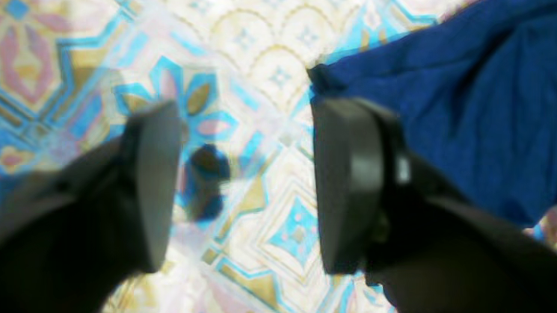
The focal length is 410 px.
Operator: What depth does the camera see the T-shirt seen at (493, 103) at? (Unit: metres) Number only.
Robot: 0.28
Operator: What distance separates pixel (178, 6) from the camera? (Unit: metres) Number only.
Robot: 0.20
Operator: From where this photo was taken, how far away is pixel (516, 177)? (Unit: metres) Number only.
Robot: 0.29
